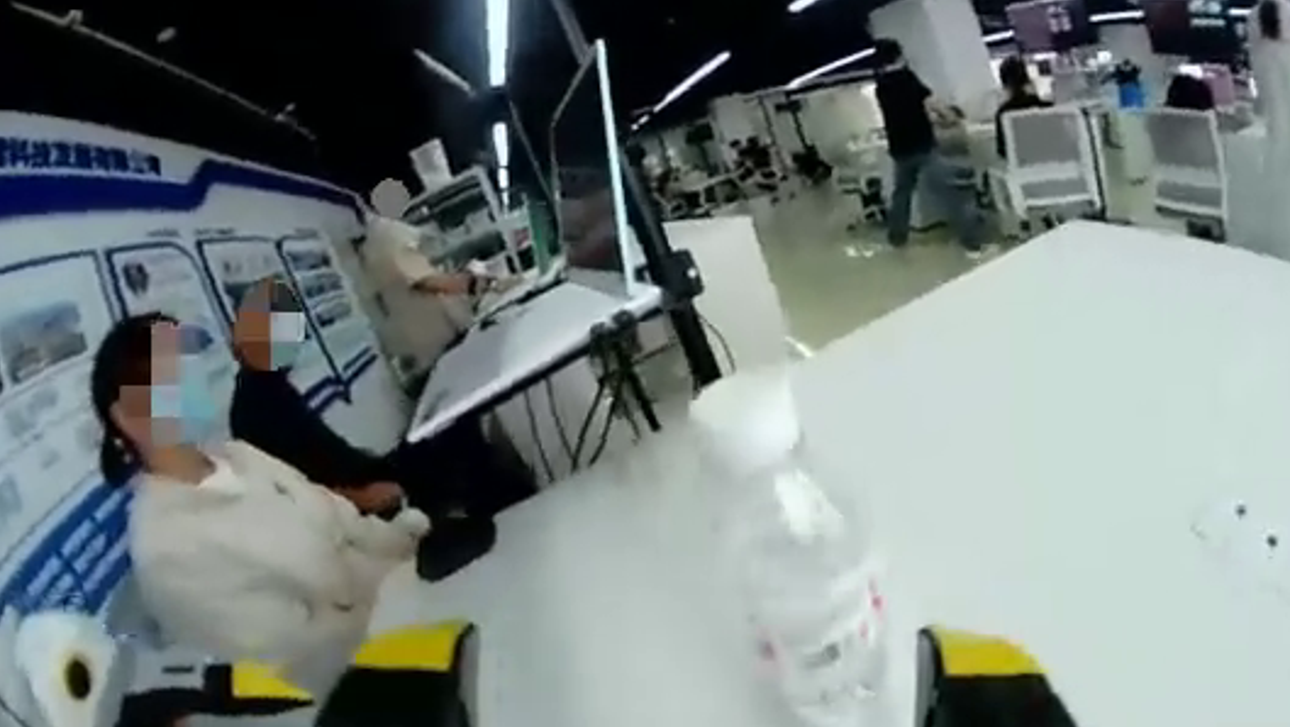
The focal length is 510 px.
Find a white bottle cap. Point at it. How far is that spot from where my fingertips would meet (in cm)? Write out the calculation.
Where the fingertips would meet: at (733, 616), depth: about 12.8 cm
White bottle cap: at (747, 425), depth: about 14.4 cm
Ahead = object depth - fingertip depth = 14.4 - 12.8 = 1.6 cm
Right of the fingertips: about 0.5 cm
Down from the fingertips: about -5.0 cm
Total distance = sqrt(ahead^2 + right^2 + down^2) = sqrt(1.6^2 + 0.5^2 + (-5.0)^2) = 5.3 cm
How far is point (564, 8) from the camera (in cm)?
45.9
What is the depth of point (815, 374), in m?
0.545
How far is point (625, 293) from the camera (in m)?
0.459
